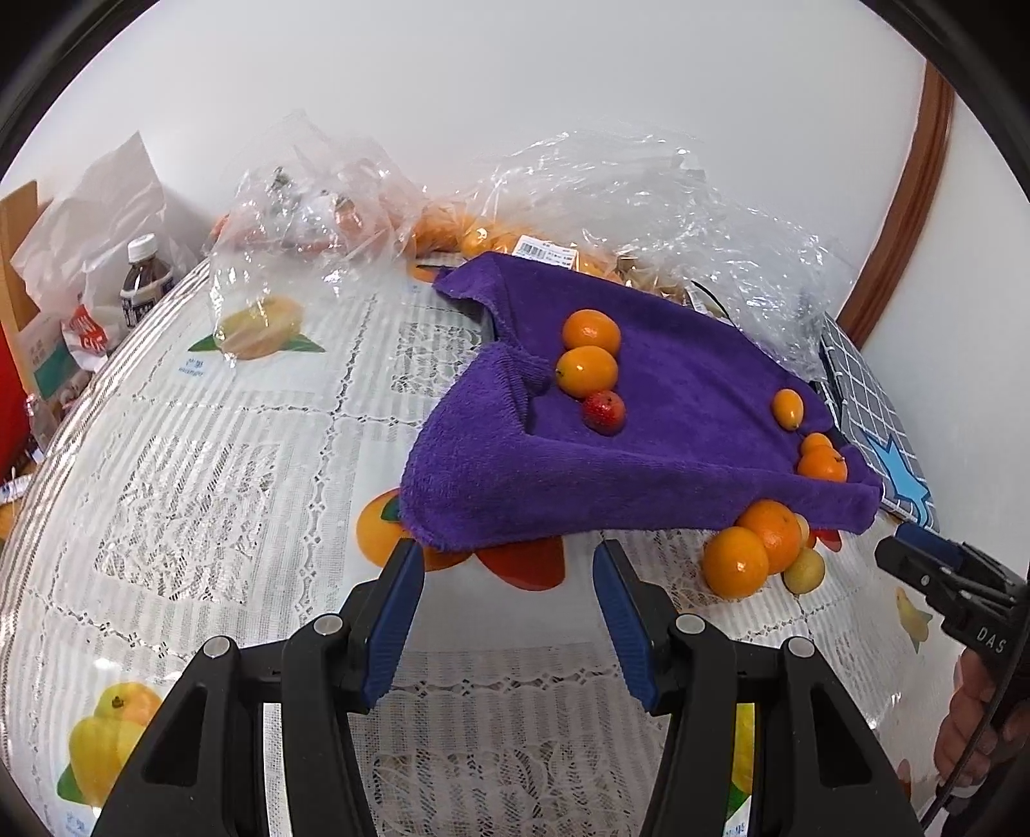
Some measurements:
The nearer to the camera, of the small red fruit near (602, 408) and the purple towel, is the purple towel.
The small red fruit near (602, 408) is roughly 0.02 m across.
